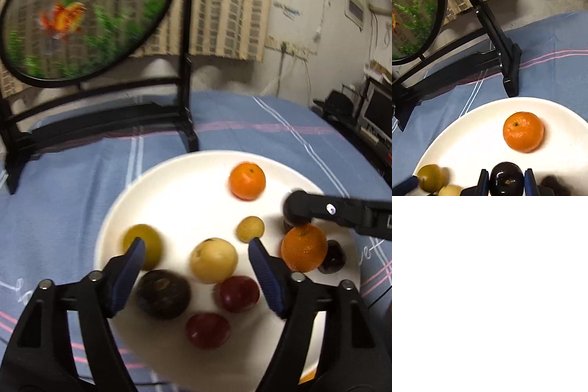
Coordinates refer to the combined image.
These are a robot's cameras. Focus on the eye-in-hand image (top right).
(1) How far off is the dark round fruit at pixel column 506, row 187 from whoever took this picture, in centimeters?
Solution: 10.3
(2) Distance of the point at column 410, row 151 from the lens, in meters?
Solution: 0.322
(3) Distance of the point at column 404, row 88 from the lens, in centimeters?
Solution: 47.9
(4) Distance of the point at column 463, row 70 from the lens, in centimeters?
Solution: 35.7
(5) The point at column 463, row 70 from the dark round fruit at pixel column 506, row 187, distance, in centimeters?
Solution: 28.7
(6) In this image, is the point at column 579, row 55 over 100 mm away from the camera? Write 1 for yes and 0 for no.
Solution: 1
